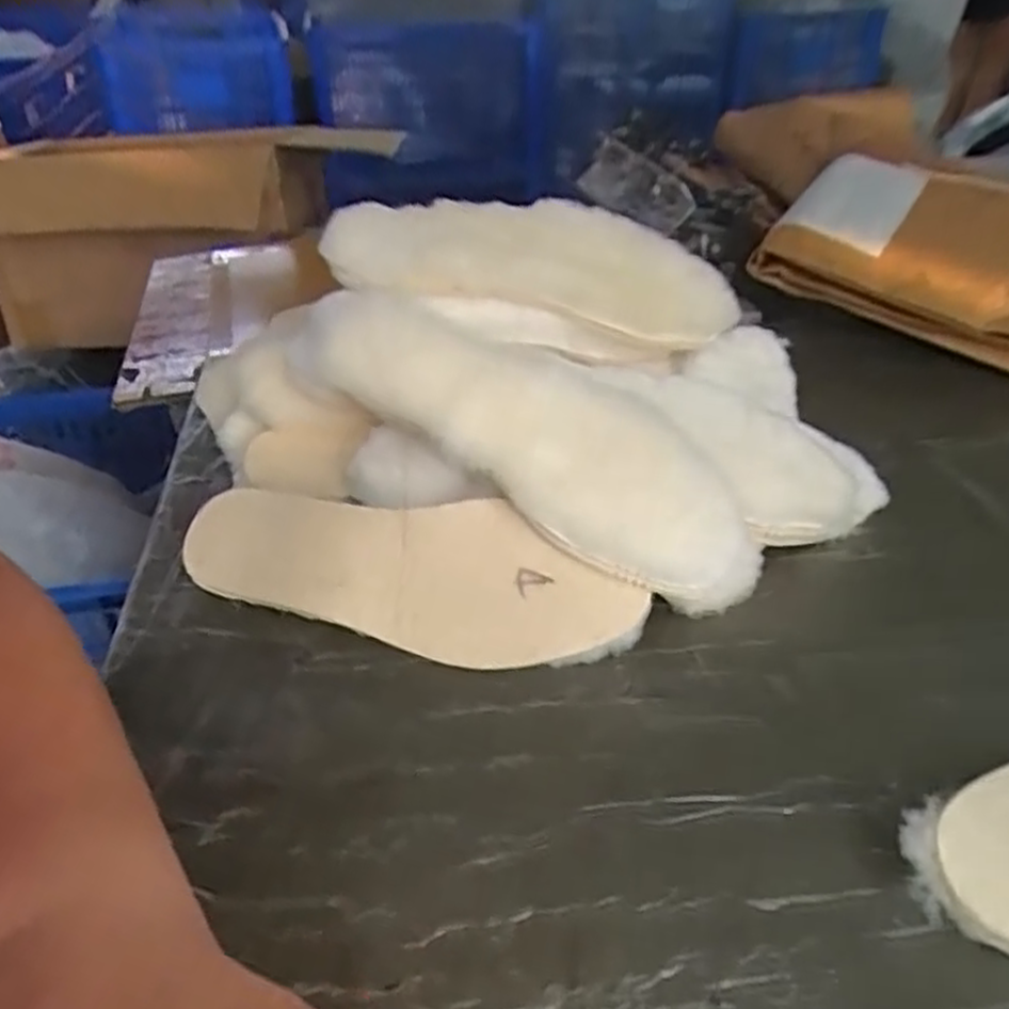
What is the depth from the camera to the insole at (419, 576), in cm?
45.1
